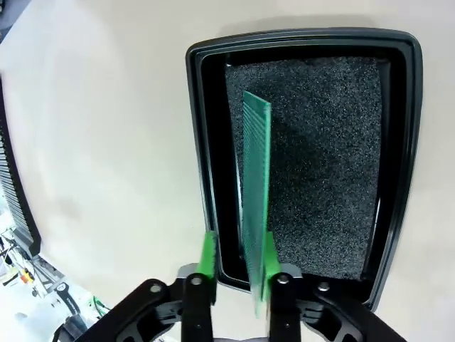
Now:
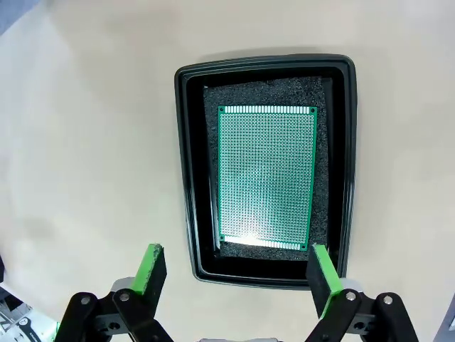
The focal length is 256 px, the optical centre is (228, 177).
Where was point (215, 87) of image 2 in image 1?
[239, 65]
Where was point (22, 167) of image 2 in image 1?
[49, 146]
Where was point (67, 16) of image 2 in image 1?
out of view
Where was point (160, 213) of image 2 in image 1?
[182, 206]
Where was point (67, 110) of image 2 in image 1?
[85, 90]
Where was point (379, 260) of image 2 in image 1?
[419, 286]
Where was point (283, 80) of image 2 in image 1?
[326, 60]
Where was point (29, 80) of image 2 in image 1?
[49, 59]
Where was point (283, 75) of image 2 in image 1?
[326, 54]
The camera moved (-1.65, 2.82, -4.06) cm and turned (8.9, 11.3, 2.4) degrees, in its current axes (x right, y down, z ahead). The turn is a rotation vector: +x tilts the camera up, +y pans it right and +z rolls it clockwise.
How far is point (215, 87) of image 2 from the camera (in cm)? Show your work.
In image 1: (239, 65)
Lens distortion: too large to triangulate
Depth ≈ 20.8 cm
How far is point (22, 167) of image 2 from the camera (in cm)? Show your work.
In image 1: (49, 146)
Lens distortion: too large to triangulate
Depth ≈ 32.0 cm
